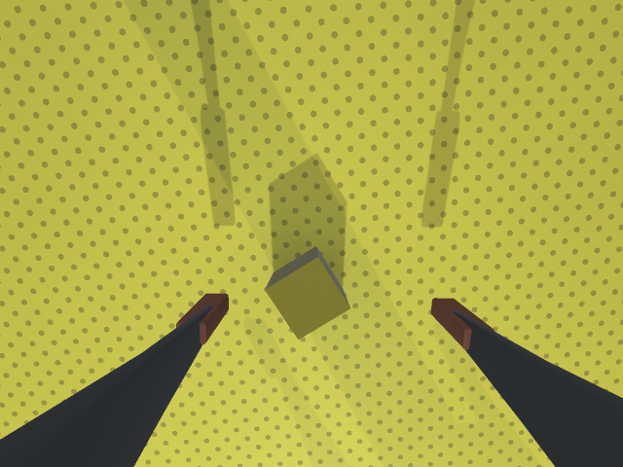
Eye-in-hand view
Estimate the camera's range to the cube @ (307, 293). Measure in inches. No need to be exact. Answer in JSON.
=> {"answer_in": 5}
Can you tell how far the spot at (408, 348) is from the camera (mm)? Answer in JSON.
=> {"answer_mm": 150}
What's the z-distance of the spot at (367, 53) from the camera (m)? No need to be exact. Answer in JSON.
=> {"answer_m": 0.13}
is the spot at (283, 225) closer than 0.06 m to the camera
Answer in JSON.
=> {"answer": false}
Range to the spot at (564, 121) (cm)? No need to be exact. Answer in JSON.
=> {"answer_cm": 14}
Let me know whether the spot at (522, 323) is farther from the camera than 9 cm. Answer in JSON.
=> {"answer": true}
